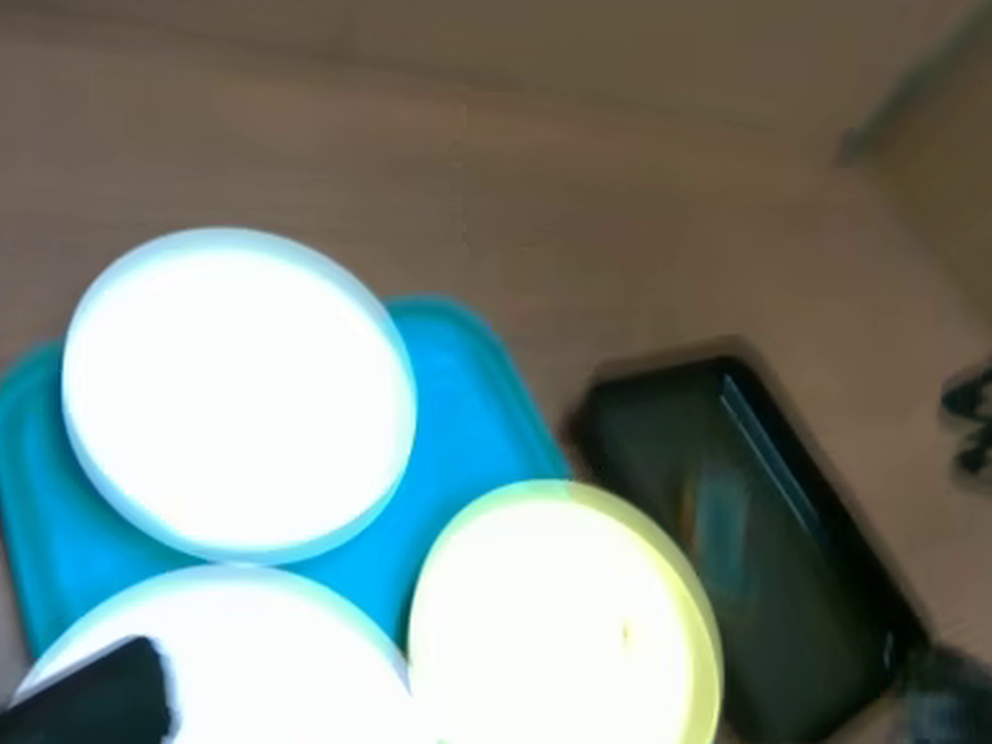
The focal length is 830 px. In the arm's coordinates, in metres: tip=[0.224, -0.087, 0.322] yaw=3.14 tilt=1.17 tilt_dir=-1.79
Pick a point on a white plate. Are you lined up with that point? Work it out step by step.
White plate: at (235, 357)
Going straight down, the gripper lands: below the picture
Gap right in the picture ≈ -0.026 m
Gap up in the picture ≈ 0.266 m
Picture right, in the arm's axes = (cos(yaw), sin(yaw)) = (cos(3.14), sin(3.14)) = (-1.000, 0.002)
Picture up, in the arm's axes = (-sin(yaw), cos(yaw)) = (-0.002, -1.000)
Move = gap right × picture right + gap up × picture up = -0.026 × (-1.000, 0.002) + 0.266 × (-0.002, -1.000) = (0.025, -0.266) m
Goal = tip + move = (0.224, -0.087) + (0.025, -0.266) = (0.249, -0.353) m
Distance to move = √(0.025² + (-0.266)²) = 0.267 m
Lined up (within 0.02 m)? 0.267 ≥ 0.02, so no
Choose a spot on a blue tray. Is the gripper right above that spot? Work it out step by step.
Blue tray: at (82, 556)
Going straight down, the gripper lands: below the picture
Gap right in the picture ≈ -0.065 m
Gap up in the picture ≈ 0.141 m
Picture right, in the arm's axes = (cos(yaw), sin(yaw)) = (cos(3.14), sin(3.14)) = (-1.000, 0.002)
Picture up, in the arm's axes = (-sin(yaw), cos(yaw)) = (-0.002, -1.000)
Move = gap right × picture right + gap up × picture up = -0.065 × (-1.000, 0.002) + 0.141 × (-0.002, -1.000) = (0.065, -0.141) m
Goal = tip + move = (0.224, -0.087) + (0.065, -0.141) = (0.289, -0.228) m
Distance to move = √(0.065² + (-0.141)²) = 0.155 m
Lined up (within 0.02 m)? 0.155 ≥ 0.02, so no
